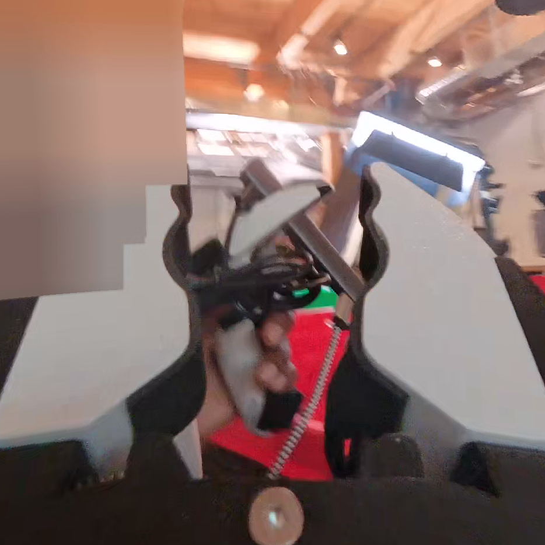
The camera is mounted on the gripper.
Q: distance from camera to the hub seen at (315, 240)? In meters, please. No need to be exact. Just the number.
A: 0.26
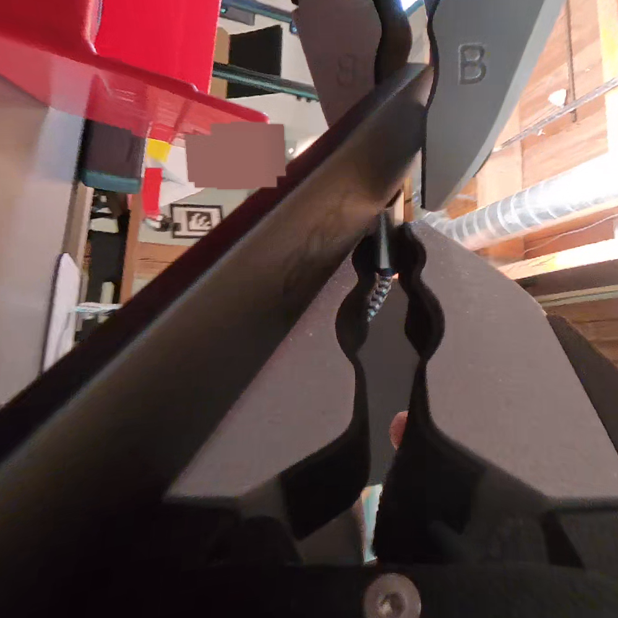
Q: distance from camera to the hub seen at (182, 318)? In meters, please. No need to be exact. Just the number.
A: 0.07
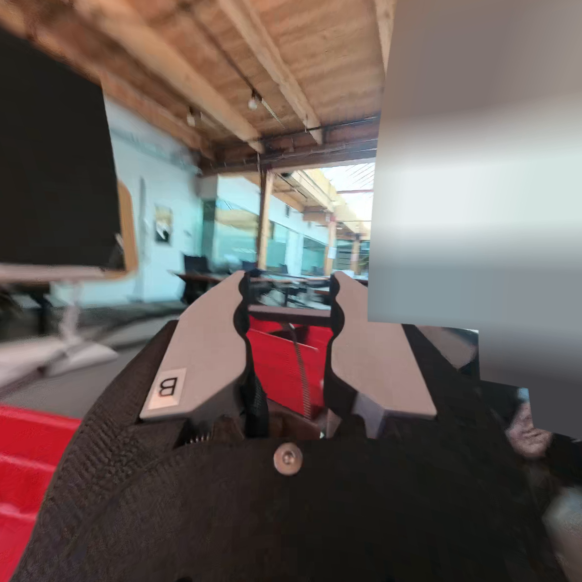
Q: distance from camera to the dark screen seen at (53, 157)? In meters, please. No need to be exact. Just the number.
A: 0.44
